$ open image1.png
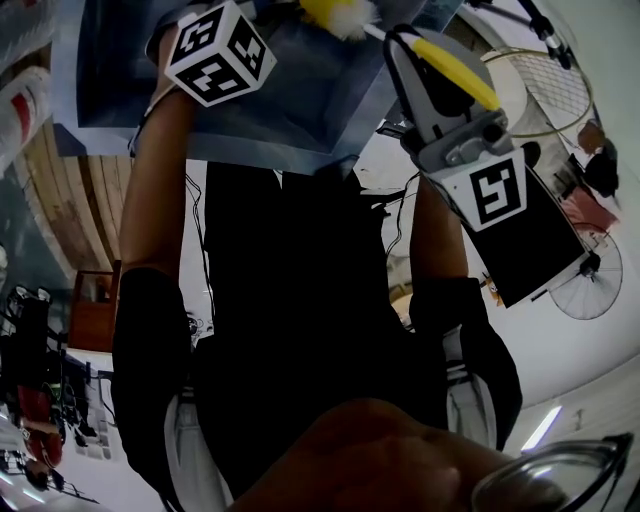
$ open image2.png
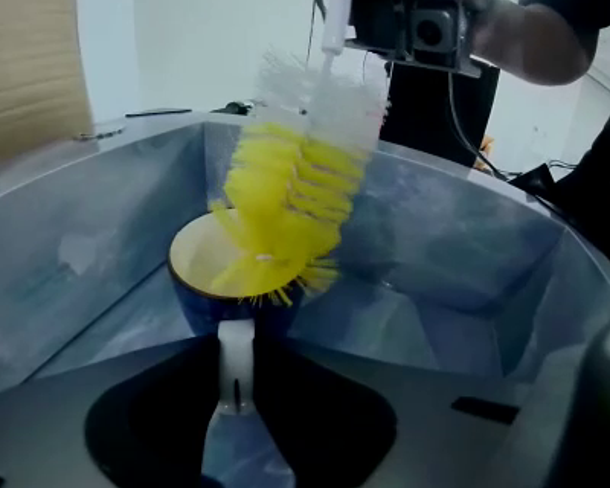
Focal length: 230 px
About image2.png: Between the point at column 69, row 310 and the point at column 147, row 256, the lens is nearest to the point at column 69, row 310.
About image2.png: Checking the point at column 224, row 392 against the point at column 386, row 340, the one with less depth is the point at column 224, row 392.
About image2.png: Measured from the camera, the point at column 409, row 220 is 202 mm away.
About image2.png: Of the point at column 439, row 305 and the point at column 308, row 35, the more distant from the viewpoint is the point at column 308, row 35.
